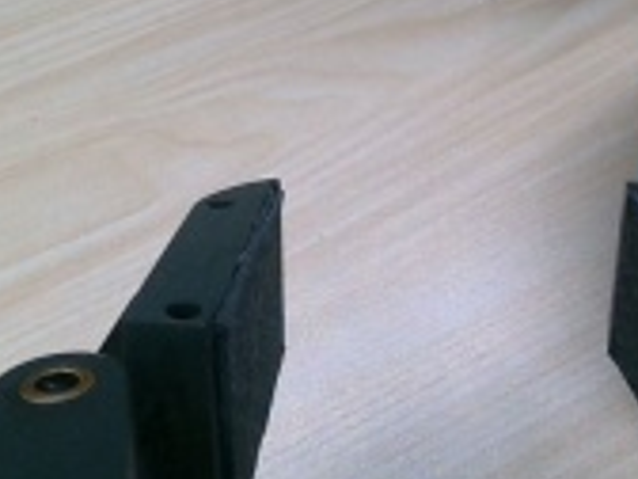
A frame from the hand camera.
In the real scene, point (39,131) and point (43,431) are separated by 16.6 centimetres, point to point.
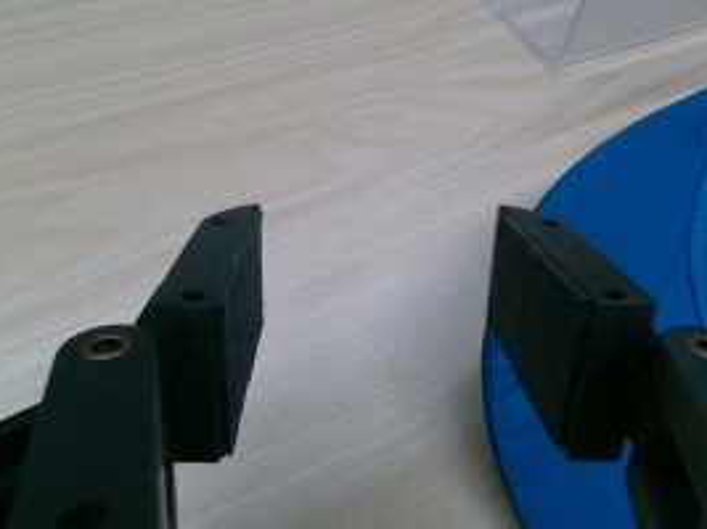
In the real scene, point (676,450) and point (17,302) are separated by 16.4 centimetres, point to point.
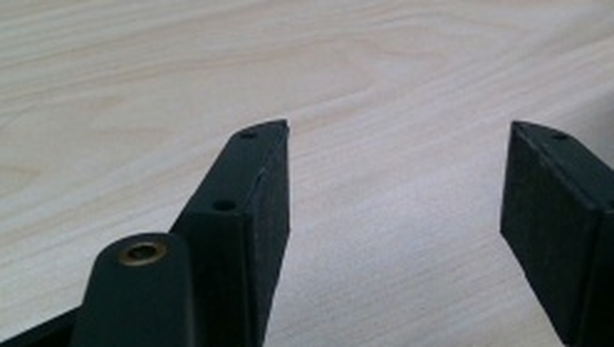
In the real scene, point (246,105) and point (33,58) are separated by 8.3 centimetres, point to point.
